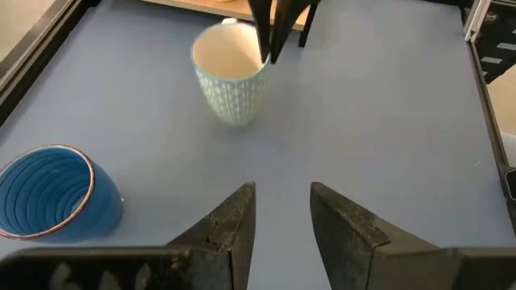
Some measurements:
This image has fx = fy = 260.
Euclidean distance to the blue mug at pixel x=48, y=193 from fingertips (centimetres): 29
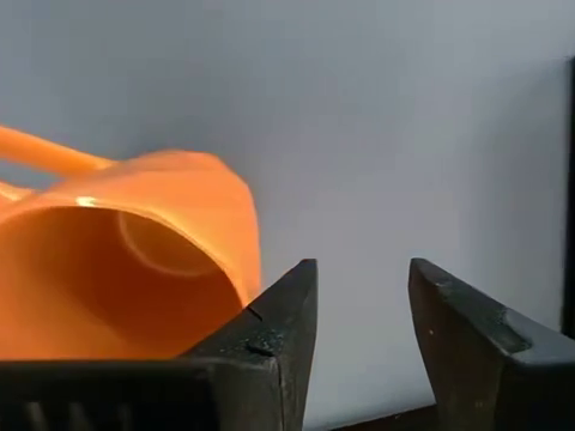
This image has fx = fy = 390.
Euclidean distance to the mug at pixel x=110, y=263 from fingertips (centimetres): 13
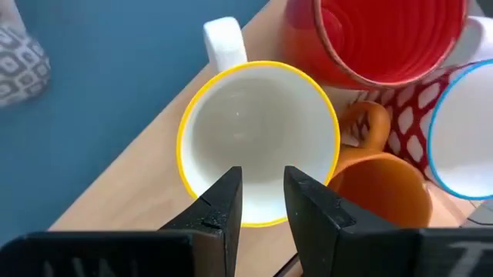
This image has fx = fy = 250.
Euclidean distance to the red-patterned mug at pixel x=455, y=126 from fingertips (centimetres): 13
